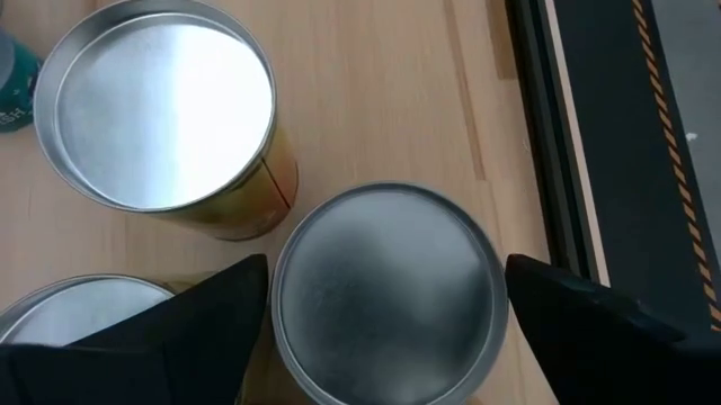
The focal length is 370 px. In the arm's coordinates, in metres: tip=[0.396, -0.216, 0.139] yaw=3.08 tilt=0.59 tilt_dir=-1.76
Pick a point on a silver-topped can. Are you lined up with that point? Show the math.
Silver-topped can: at (389, 294)
Spot straight below the gripper: (392, 266)
Gap right in the picture: about -0.004 m
Gap up in the picture: about -0.008 m
Picture right, in the arm's axes = (cos(yaw), sin(yaw)) = (cos(3.08), sin(3.08)) = (-0.998, 0.062)
Picture up, in the arm's axes = (-sin(yaw), cos(yaw)) = (-0.062, -0.998)
Move = gap right * picture right + gap up * picture up = -0.004 * (-0.998, 0.062) + (-0.008) * (-0.062, -0.998) = (0.004, 0.008) m
Goal = tip + move = (0.396, -0.216) + (0.004, 0.008) = (0.400, -0.208) m
Length of the move = sqrt(0.004^2 + 0.008^2) = 0.009 m
Lined up (within 0.02 m)? 0.009 < 0.02, so yes
